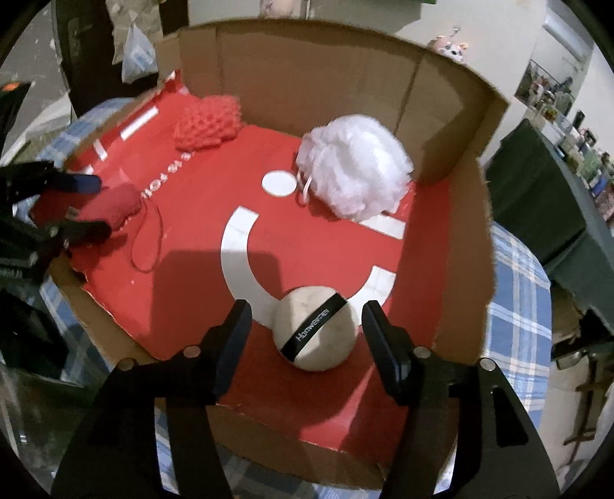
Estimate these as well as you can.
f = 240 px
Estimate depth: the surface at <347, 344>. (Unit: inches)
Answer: around 5.3 inches
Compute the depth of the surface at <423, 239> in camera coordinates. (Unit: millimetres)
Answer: around 183 millimetres
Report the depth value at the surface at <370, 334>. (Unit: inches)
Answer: around 4.0 inches
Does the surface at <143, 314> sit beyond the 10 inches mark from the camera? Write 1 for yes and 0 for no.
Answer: 0
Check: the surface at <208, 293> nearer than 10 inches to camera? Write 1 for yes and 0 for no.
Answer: 1
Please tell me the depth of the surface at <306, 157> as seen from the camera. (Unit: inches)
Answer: around 7.7 inches
